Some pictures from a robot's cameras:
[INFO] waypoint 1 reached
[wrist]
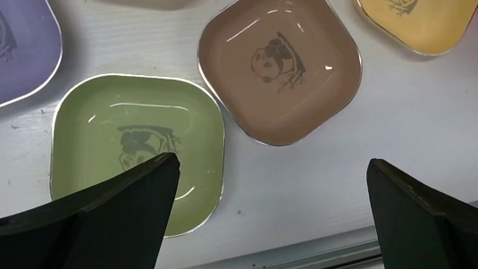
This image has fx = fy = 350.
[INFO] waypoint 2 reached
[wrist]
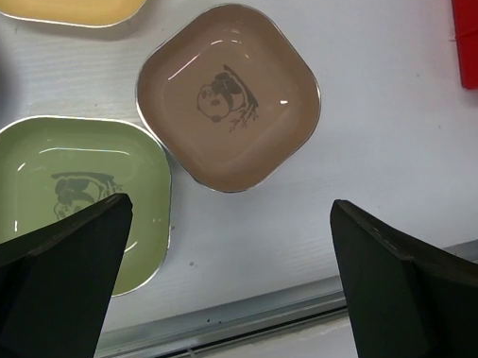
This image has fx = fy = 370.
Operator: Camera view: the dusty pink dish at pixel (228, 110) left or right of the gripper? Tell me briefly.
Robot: Pretty sure it's left.
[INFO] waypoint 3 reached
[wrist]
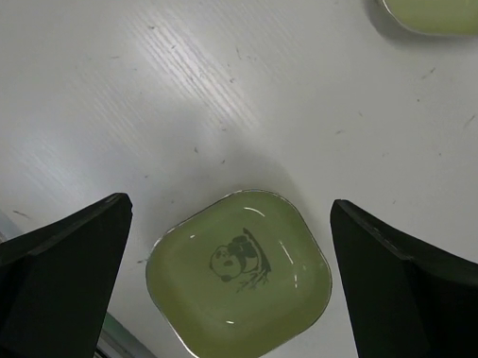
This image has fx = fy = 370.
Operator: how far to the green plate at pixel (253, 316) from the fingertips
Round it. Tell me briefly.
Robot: The green plate at pixel (253, 316) is 0.24 m away.
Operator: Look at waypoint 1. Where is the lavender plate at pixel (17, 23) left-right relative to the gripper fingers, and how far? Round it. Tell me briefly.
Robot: Roughly 0.23 m left.
